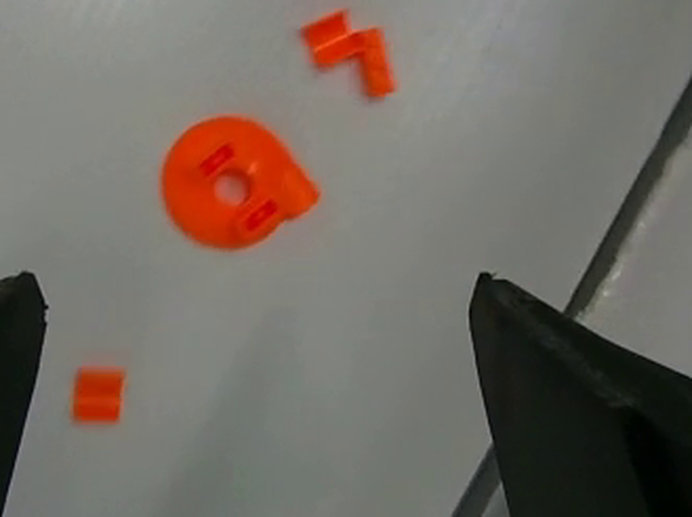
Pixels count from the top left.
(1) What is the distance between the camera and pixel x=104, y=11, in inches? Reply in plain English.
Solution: The range from the camera to pixel x=104, y=11 is 10.4 in.
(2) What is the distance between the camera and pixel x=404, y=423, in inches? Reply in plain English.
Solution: The range from the camera to pixel x=404, y=423 is 12.8 in.
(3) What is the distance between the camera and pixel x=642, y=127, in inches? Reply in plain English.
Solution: The range from the camera to pixel x=642, y=127 is 13.0 in.
